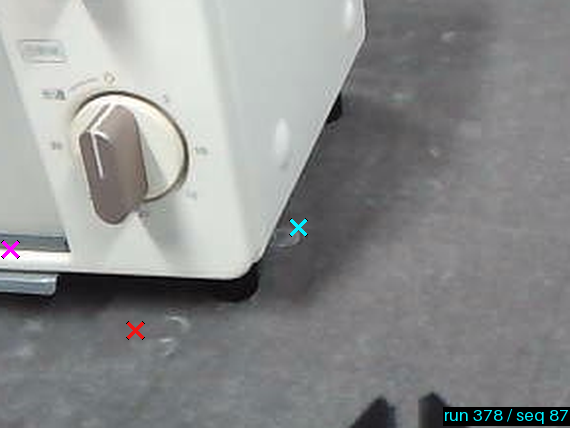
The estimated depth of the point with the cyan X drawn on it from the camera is 37 centimetres.
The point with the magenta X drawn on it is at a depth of 32 centimetres.
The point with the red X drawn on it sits 33 centimetres from the camera.
